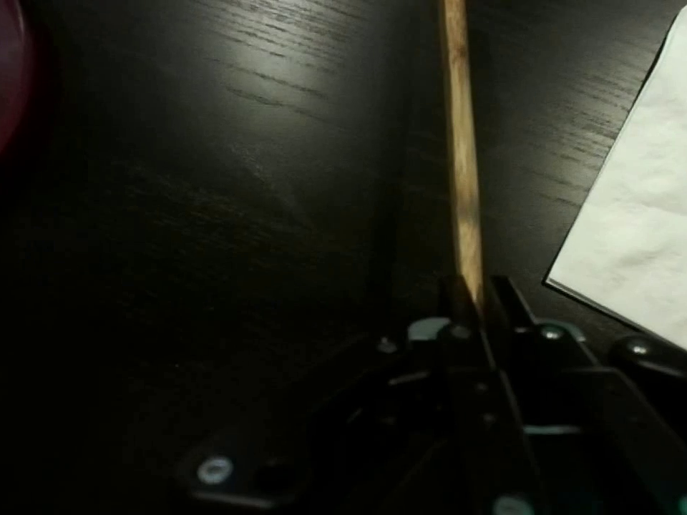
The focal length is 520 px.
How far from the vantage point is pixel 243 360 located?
0.28 m

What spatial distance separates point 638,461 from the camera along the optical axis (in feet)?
0.24

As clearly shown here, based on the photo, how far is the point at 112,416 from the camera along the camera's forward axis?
28.2 centimetres

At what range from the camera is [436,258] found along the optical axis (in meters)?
0.27

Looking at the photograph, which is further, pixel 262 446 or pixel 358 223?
pixel 358 223

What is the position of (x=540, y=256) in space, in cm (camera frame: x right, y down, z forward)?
(9.8, -0.1, 25.5)

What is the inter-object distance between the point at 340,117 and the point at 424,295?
0.10 m

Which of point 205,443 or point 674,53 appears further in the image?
point 674,53

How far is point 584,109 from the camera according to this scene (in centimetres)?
26.1

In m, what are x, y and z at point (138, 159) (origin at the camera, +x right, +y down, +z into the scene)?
(-0.113, -0.054, 0.298)

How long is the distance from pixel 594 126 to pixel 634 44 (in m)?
0.05

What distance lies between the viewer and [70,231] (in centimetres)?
29.9

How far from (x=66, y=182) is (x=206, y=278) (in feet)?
0.33

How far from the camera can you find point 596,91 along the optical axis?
261 millimetres

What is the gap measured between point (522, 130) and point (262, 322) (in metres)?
0.17

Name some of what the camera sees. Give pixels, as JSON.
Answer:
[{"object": "handle", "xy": [463, 150]}]

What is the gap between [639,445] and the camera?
80 millimetres

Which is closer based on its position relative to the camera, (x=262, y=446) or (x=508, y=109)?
(x=262, y=446)
